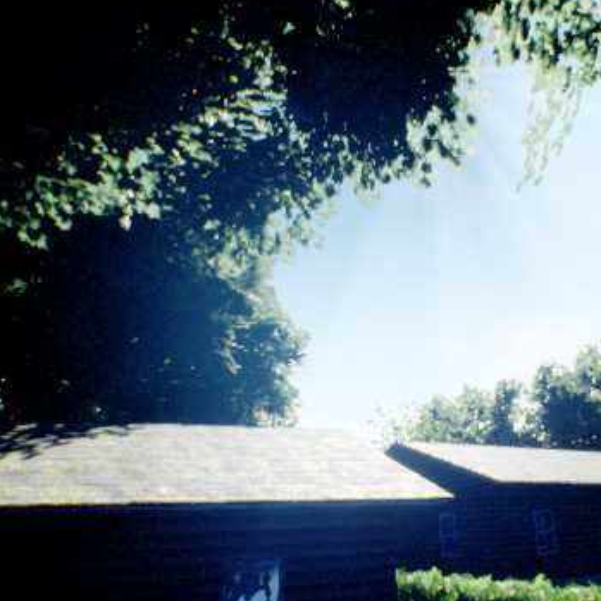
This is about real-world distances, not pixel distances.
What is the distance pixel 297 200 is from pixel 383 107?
2143 millimetres

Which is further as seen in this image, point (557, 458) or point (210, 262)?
point (557, 458)

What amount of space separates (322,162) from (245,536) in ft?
22.9

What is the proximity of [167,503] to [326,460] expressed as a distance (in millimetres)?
4135

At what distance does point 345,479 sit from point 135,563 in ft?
12.1

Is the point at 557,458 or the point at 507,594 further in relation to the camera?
the point at 557,458

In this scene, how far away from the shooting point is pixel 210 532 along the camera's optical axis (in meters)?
9.41

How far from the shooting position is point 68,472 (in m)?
9.59

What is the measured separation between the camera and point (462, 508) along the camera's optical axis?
1984cm

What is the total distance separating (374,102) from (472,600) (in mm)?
11229

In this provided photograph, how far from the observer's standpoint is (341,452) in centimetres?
1258

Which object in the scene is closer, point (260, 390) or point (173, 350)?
point (173, 350)

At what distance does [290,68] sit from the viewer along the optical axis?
34.4 feet

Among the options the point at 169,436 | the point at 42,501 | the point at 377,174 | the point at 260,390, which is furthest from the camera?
the point at 260,390

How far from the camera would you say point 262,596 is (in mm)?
18114

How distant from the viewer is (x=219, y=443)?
1280 centimetres

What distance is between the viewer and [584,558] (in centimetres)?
1932

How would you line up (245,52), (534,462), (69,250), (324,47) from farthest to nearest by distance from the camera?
(69,250) > (534,462) > (324,47) > (245,52)

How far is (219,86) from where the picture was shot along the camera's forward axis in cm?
528

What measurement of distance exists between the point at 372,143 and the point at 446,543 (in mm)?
24974

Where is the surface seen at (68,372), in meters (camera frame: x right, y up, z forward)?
(-10.75, -3.54, 27.96)

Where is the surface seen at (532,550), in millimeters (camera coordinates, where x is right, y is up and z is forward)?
(8500, -9142, 18540)

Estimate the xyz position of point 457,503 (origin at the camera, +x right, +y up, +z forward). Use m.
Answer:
(6.09, -7.88, 20.17)
